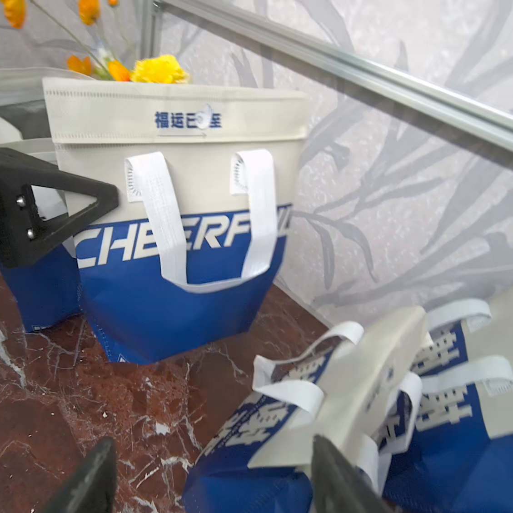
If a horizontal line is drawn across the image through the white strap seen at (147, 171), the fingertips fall below it.
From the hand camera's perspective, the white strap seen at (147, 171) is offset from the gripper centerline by 51 millimetres up.
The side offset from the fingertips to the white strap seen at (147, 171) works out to 49 millimetres left.
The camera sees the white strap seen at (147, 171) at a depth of 224 millimetres.
